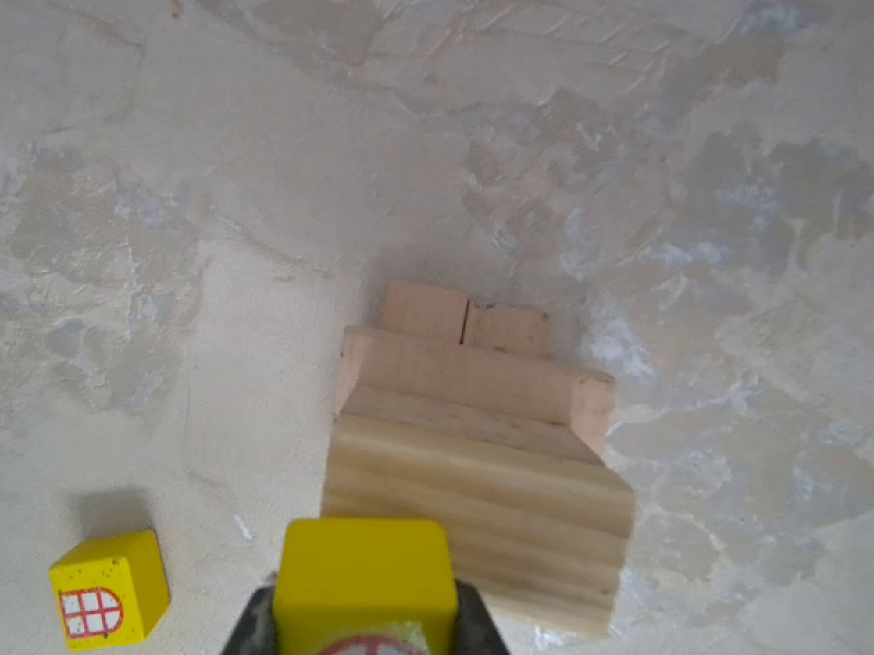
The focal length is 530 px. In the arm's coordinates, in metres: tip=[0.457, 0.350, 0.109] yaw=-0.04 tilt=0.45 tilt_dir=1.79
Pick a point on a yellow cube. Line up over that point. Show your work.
Yellow cube: at (367, 600)
Going straight down, the gripper lands at: (355, 627)
Offset right in the image ≈ 0.003 m
Offset up in the image ≈ 0.009 m
Image right, in the arm's axes = (cos(yaw), sin(yaw)) = (cos(-0.04), sin(-0.04)) = (0.999, -0.040)
Image up, in the arm's axes = (-sin(yaw), cos(yaw)) = (0.040, 0.999)
Move = offset right × image right + offset up × image up = 0.003 × (0.999, -0.040) + 0.009 × (0.040, 0.999) = (0.003, 0.009) m
Goal = tip + move = (0.457, 0.350) + (0.003, 0.009) = (0.460, 0.359) m
Length of the move = √(0.003² + 0.009²) = 0.009 m
Already lined up (within 0.02 m)? 0.009 < 0.02, so yes
